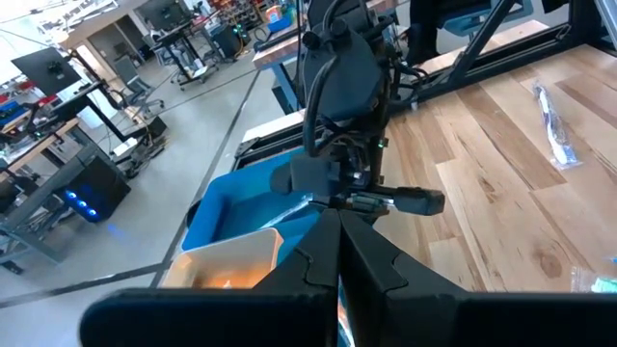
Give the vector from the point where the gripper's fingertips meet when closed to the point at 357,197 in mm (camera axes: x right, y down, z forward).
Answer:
(36, 2, 198)

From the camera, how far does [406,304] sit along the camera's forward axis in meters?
0.051

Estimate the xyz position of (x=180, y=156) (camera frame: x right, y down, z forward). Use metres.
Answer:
(-1.469, -0.220, 3.528)

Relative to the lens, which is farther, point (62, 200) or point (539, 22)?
point (62, 200)

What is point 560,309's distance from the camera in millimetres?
34

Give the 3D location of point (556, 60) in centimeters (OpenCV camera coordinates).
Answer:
(44.6, -20.9, 55.7)

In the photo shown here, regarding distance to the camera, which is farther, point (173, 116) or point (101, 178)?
point (173, 116)

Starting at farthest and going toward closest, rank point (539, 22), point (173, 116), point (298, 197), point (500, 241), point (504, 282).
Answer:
point (173, 116) > point (539, 22) > point (298, 197) > point (500, 241) > point (504, 282)

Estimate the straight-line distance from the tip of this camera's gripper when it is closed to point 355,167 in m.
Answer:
0.182

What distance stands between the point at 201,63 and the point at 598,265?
6.105m

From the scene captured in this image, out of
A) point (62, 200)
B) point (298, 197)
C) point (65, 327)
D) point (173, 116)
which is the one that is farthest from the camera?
point (173, 116)

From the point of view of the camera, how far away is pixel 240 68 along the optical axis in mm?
5194

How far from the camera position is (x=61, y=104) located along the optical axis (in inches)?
129.79

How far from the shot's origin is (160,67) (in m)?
5.889

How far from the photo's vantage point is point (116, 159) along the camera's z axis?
380.6 centimetres

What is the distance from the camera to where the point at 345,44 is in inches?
9.55

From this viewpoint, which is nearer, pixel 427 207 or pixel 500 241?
pixel 427 207

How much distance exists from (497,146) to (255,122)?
2.992 metres

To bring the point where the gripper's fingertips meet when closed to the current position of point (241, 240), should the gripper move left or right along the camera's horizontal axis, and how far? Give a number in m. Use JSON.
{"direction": "left", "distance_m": 0.112}

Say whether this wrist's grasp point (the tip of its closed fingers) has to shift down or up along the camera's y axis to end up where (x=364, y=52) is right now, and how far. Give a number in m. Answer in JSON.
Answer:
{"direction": "up", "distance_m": 0.114}

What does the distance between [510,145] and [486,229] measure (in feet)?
0.525

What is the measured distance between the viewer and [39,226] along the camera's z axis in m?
2.998

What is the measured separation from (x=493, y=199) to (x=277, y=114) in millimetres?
2958

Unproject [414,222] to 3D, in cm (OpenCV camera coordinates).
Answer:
(14.2, 6.3, 42.6)

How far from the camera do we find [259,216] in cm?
57.9

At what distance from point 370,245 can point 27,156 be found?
376.2cm

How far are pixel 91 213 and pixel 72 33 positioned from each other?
3.155m
